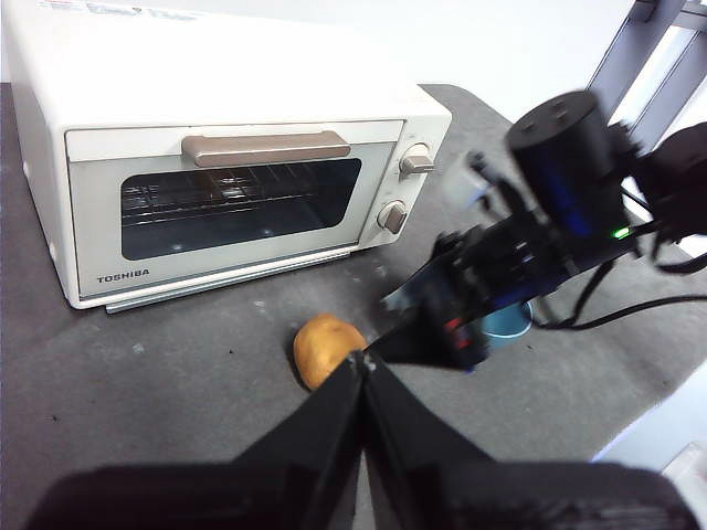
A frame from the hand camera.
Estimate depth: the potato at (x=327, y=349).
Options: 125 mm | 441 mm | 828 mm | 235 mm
441 mm
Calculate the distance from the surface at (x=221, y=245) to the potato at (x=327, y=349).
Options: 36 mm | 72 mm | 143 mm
143 mm
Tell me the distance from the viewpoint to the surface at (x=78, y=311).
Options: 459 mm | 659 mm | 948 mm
459 mm
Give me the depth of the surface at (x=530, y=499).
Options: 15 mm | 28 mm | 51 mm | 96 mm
51 mm
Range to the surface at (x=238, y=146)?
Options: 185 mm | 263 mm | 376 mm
376 mm
